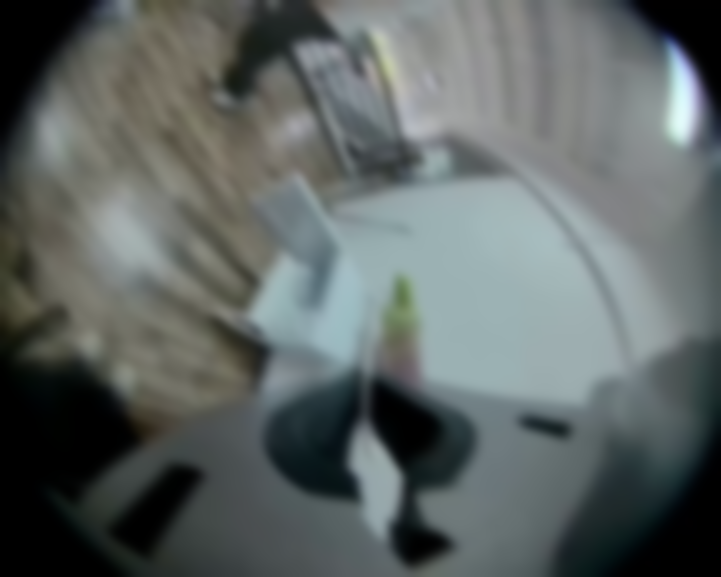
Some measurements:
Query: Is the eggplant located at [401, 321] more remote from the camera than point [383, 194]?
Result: no
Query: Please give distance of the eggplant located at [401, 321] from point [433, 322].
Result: About 73.2 centimetres apart.
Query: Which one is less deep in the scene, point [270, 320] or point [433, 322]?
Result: Point [270, 320] sits closer.
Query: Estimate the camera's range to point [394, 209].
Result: It's roughly 139.8 centimetres from the lens.
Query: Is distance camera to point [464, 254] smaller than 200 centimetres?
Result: yes
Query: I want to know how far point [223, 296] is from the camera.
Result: I'd say 78.6 centimetres.
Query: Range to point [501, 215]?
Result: Somewhere near 99.0 centimetres.
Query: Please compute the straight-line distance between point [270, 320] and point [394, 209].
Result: About 130.9 centimetres.
